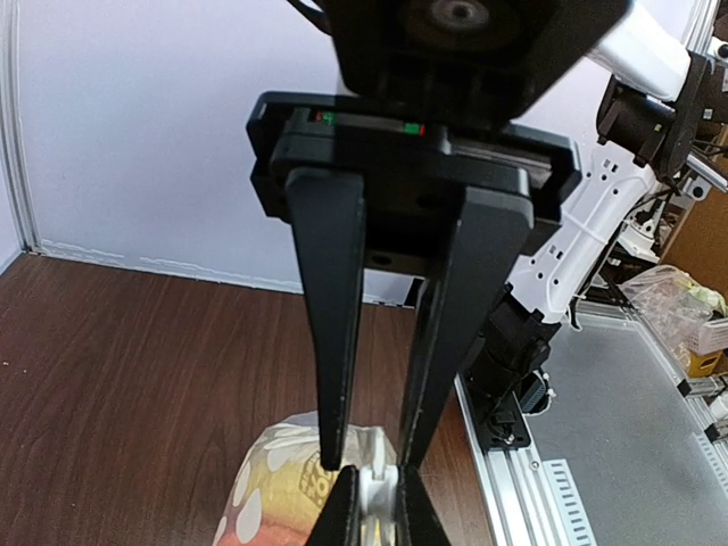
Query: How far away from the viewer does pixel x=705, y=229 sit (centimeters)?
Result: The range from the camera to pixel x=705, y=229 is 199 centimeters.
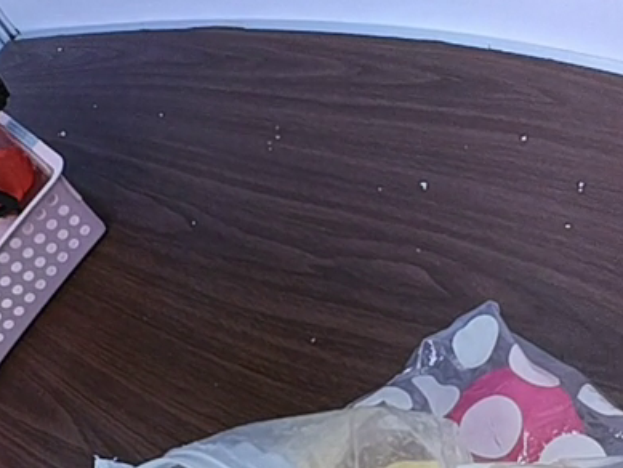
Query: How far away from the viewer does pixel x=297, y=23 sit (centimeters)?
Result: The range from the camera to pixel x=297, y=23 is 54 centimeters.
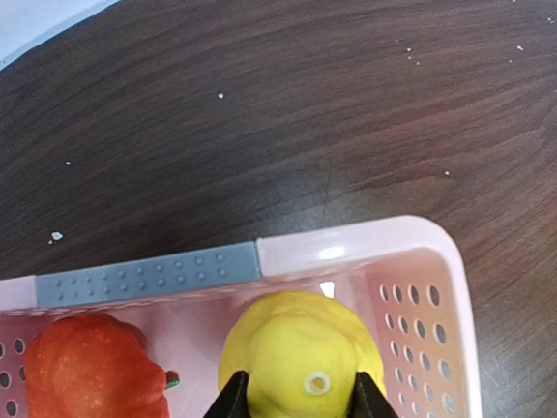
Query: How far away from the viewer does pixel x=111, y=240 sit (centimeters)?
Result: The range from the camera to pixel x=111, y=240 is 18 centimeters.
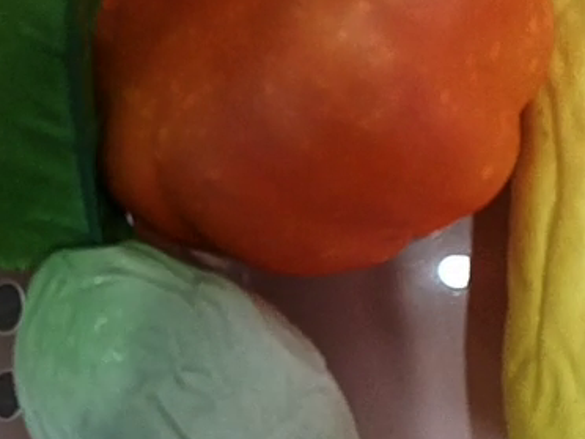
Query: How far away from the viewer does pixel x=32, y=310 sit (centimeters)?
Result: The range from the camera to pixel x=32, y=310 is 6 centimeters.
